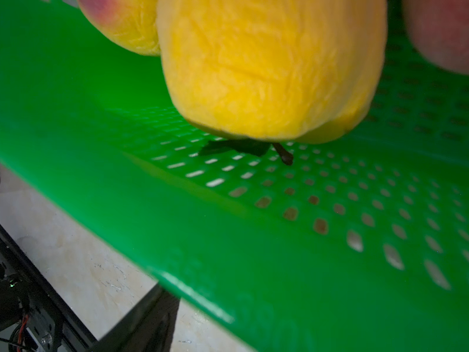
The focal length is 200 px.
What about the yellow peach, within 8 inches of the jaw tips?
=> Yes
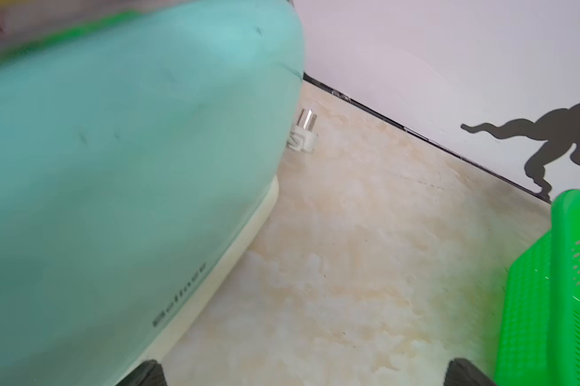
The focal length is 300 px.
What about the toaster near (x=57, y=185), within 1.7 inches of the jaw tips?
=> No
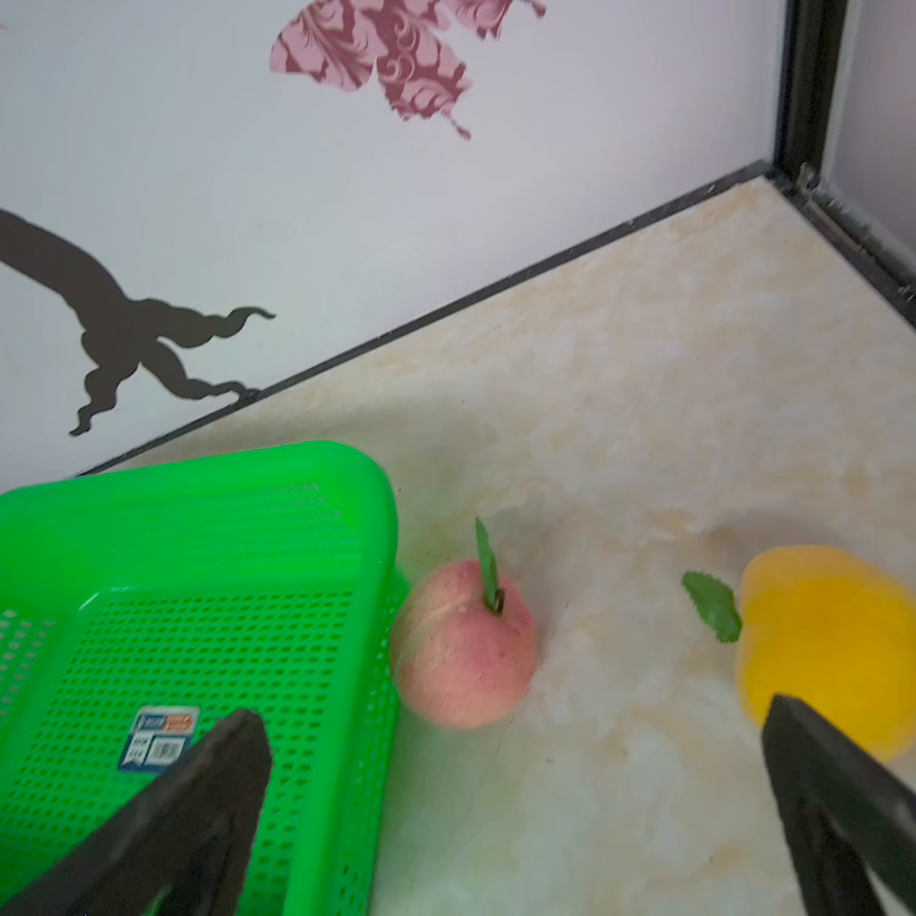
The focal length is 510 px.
What about the yellow peach near (x=830, y=633), within 3 inches of the jaw tips?
=> No
